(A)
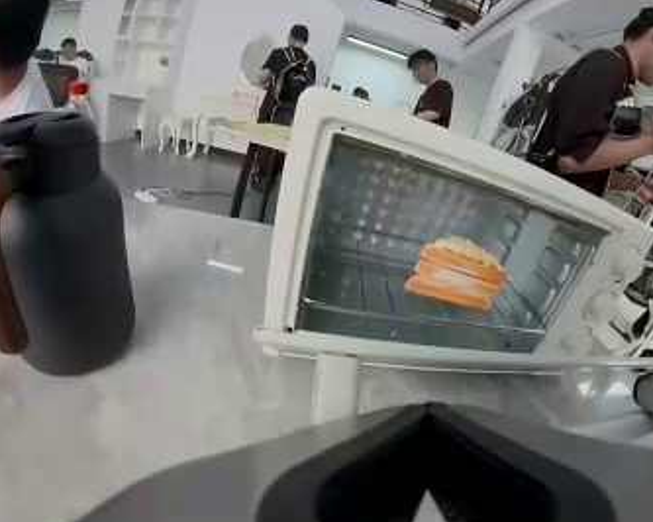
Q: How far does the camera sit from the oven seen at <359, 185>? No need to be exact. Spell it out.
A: Eighteen inches
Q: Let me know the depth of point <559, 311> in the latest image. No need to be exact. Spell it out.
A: Eleven inches
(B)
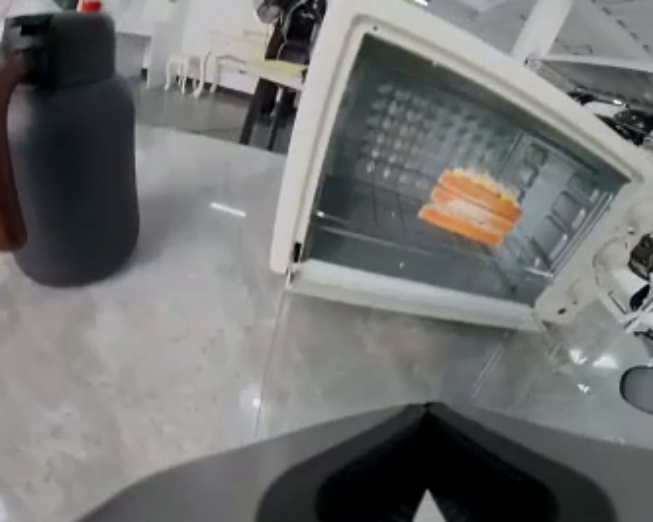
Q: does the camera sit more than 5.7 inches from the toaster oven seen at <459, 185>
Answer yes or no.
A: Yes
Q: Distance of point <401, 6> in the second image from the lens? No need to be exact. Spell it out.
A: Six inches
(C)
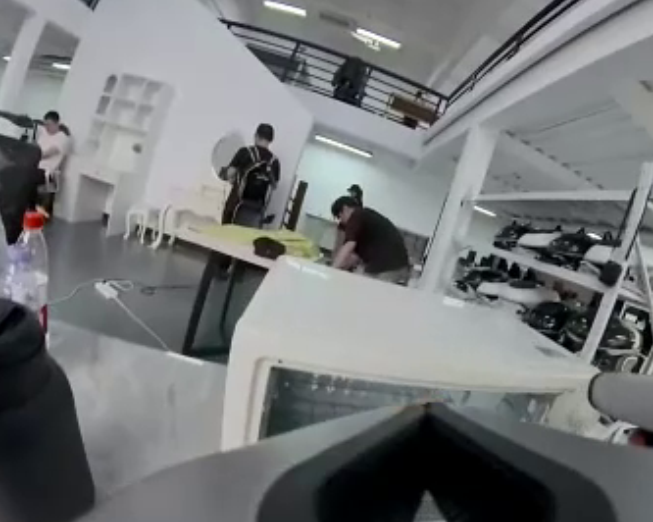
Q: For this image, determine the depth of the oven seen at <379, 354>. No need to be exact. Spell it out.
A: Eight inches
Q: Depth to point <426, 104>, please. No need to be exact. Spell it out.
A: One hundred eighty-nine inches
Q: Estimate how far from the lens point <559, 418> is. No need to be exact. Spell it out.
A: Nine inches
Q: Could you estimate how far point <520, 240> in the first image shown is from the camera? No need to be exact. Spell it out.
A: Fifteen inches
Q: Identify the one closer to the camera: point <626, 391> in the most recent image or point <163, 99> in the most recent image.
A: Point <626, 391> in the most recent image
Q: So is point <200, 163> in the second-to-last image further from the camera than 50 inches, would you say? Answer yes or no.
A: No
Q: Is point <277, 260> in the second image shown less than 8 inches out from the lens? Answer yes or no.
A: No
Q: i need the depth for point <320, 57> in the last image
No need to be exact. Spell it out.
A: One hundred eighty-six inches
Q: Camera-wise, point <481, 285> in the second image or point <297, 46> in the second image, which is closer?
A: Point <481, 285> in the second image
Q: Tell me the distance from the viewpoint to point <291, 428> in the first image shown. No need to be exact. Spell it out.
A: Ten inches
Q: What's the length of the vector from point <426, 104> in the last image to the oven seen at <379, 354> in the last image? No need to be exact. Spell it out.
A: Two hundred twenty-six inches
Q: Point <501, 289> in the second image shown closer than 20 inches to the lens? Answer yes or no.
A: Yes
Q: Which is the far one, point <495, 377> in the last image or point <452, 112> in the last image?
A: Point <452, 112> in the last image
